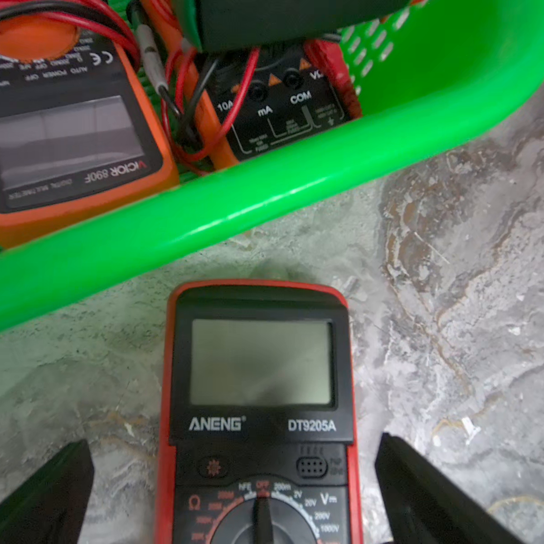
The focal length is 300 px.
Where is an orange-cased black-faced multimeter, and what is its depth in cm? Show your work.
Location: (258, 473)
Opposite edges: (161, 412), (354, 412)
Size in the image = 354 − 161 = 193 px
Real size ≈ 8.1 cm
Distance from the camera = focal length × real size ÷ size in the image = 300 × 8.1 ÷ 193 = 12.6 cm
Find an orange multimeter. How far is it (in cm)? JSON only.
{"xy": [61, 144], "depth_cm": 12.1}
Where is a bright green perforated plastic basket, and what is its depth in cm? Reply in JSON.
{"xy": [448, 66], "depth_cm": 11.5}
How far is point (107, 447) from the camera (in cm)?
15.1
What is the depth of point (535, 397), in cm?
16.8
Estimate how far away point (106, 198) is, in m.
0.115
